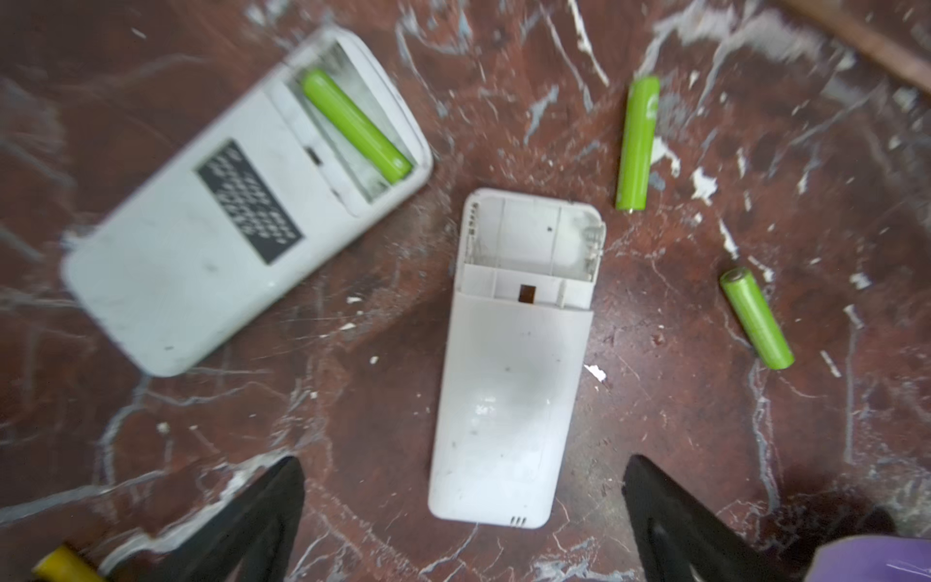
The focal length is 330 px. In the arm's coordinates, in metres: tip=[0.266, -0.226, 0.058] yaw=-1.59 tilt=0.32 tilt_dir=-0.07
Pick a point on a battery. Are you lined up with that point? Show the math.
Battery: pixel (738, 283)
Where the gripper would land: (459, 416)
Gap right in the image ≈ 0.112 m
Gap up in the image ≈ 0.046 m
Image right, in the arm's axes = (cos(yaw), sin(yaw)) = (cos(-1.59), sin(-1.59)) = (-0.019, -1.000)
Image up, in the arm's axes = (-sin(yaw), cos(yaw)) = (1.000, -0.019)
Move = gap right · image right + gap up · image up = 0.112 · (-0.019, -1.000) + 0.046 · (1.000, -0.019) = (0.044, -0.113) m
Goal = tip + move = (0.266, -0.226) + (0.044, -0.113) = (0.310, -0.339) m
Length of the move = √(0.044² + (-0.113)²) = 0.121 m
Lined up (within 0.02 m)? 0.121 ≥ 0.02, so no
